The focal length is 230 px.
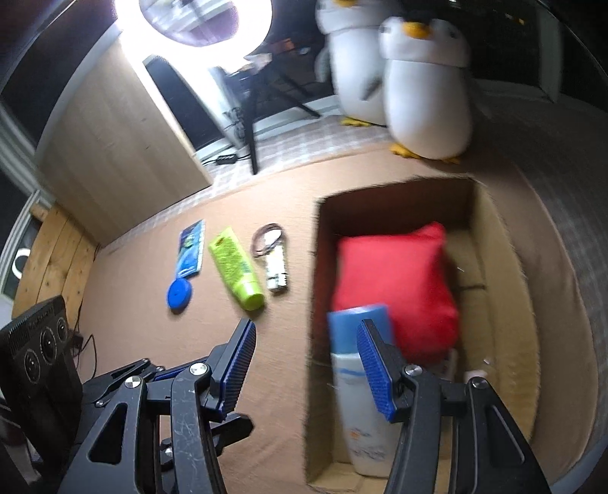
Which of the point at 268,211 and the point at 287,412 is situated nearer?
the point at 287,412

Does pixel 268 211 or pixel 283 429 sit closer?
pixel 283 429

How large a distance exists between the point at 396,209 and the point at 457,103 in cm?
16.2

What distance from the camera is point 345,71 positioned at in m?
0.281

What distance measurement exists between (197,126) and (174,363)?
51.7cm

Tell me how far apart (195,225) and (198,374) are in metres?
0.371

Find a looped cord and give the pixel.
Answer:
(255, 242)

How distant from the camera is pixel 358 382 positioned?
13.9 centimetres

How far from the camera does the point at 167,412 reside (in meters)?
0.062

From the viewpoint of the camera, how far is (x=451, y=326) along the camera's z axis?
0.459 feet

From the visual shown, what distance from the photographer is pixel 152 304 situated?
35.3 cm

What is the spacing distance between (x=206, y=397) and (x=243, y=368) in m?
0.025

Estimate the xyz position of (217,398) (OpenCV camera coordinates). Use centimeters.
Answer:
(-3.0, 4.6, 6.6)

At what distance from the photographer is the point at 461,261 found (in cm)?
20.2

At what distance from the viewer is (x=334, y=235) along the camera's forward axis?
9.70 inches

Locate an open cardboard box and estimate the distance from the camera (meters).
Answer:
[494, 265], 0.167 meters

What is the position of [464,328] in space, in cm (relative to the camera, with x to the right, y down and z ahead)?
(14.8, 6.0, 17.6)

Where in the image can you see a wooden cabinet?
(114, 151)

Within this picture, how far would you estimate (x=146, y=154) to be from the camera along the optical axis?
375mm

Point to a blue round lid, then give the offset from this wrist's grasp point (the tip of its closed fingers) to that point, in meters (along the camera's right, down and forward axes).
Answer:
(179, 295), offset (-0.188, 0.010, 0.185)

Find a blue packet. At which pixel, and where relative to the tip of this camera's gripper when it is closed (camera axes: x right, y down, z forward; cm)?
(191, 248), offset (-19.3, -6.3, 23.3)

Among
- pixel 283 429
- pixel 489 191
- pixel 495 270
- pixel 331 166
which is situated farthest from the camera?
pixel 331 166

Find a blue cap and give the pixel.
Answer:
(353,330)
